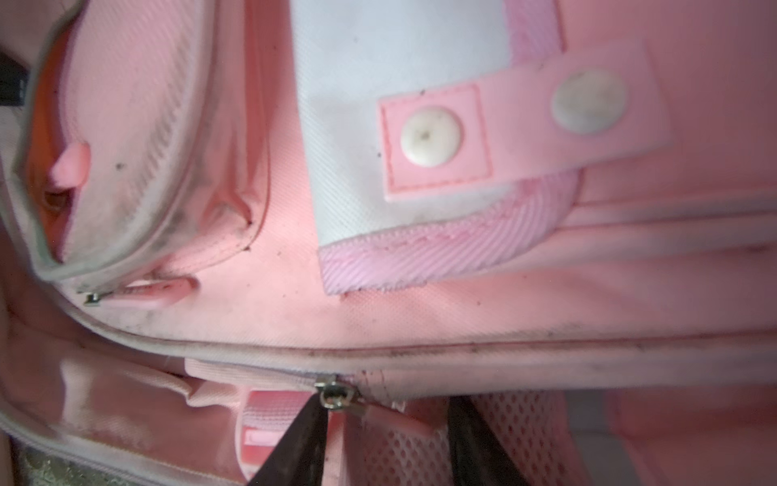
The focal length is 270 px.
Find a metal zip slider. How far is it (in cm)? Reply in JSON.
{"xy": [338, 395], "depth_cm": 7.7}
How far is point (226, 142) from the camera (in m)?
0.068
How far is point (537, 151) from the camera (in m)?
0.054
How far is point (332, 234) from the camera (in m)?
0.065
